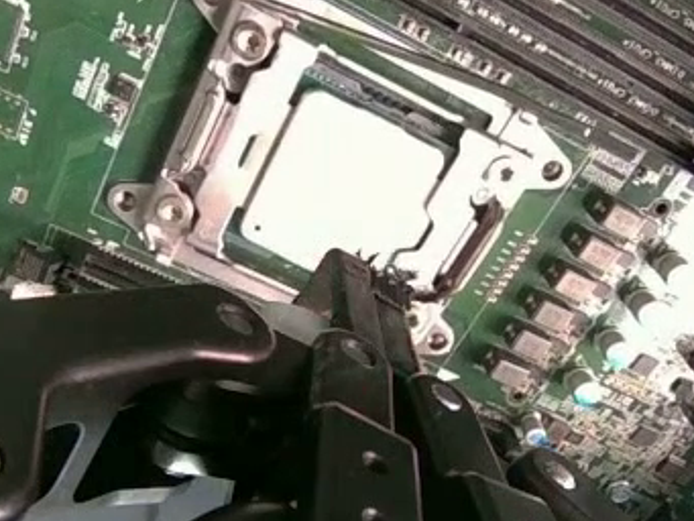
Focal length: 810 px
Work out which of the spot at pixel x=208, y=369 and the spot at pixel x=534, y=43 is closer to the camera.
spot at pixel x=208, y=369
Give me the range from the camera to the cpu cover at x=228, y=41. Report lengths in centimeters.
18.8
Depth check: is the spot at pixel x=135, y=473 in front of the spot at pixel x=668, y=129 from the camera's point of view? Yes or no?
Yes.
